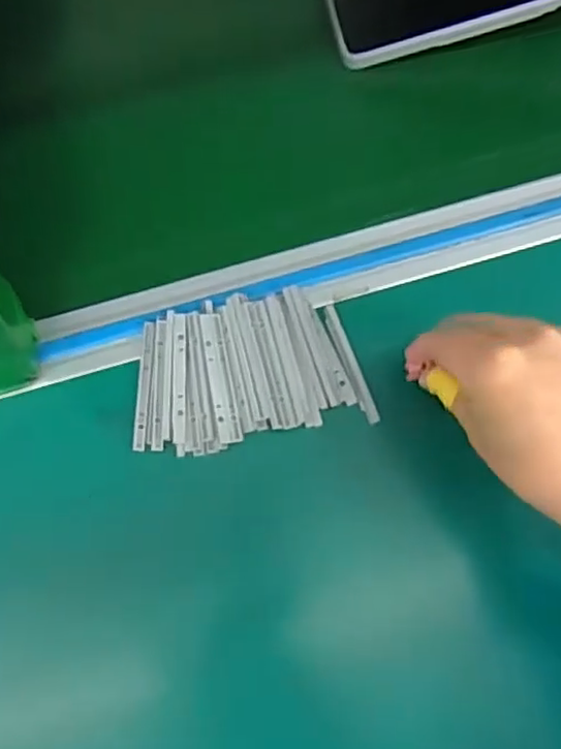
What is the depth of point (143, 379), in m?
0.370
